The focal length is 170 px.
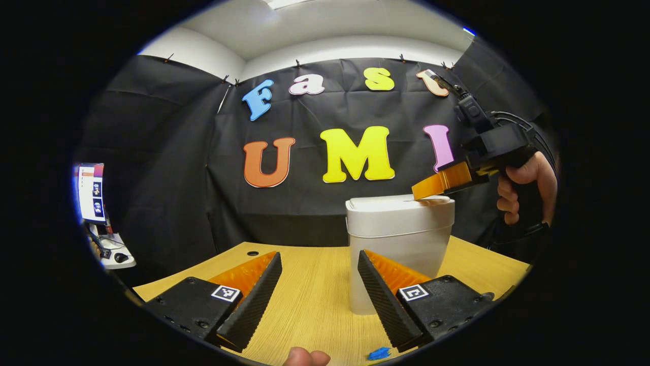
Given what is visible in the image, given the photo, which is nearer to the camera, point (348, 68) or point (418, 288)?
point (418, 288)

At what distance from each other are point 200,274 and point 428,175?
100.9cm

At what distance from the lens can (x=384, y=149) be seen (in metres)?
0.704

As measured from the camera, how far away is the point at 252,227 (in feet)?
2.447

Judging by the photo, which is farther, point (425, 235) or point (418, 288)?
point (425, 235)

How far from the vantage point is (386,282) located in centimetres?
8.7

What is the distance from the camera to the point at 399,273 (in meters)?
0.096

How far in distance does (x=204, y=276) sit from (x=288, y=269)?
0.970 ft

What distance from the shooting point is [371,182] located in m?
0.704

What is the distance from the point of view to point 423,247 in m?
0.200

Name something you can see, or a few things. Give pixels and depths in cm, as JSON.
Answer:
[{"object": "pale wooden desk", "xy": [309, 299], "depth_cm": 30.7}]

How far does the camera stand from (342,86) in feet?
2.492

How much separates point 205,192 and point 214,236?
28.8cm

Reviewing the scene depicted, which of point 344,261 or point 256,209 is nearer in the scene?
point 344,261

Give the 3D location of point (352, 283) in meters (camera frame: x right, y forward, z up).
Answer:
(0.053, 0.246, -0.205)

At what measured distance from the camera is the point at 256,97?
80.8 cm

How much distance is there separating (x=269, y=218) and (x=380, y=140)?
67.8 centimetres

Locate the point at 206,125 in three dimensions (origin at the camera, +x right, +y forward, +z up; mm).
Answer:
(-697, 726, 402)
